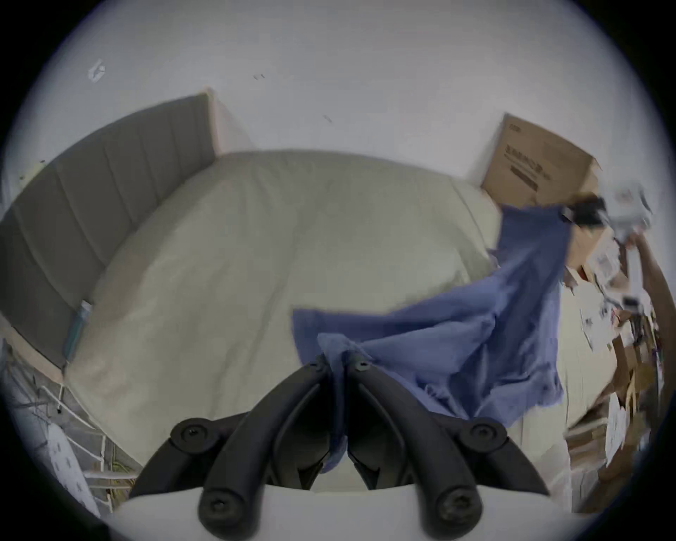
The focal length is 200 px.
[request] Estimate the distance between the camera and the bed near <238, 255>. (Unit: inches) No need to be exact. Don't use digits.
[reply] fourteen inches
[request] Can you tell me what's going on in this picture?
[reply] A black gripper holds part of a blue cloth over a bed with a pale cover, while another gripper at the right holds up a different part of it.
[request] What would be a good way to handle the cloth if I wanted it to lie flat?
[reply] Hold it by two corners, pull it gently taut and lower it onto the mattress, smoothing out the folds.
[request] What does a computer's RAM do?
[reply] It temporarily holds data the computer is using.
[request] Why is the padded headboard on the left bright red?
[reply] It isn't red; it's grey.
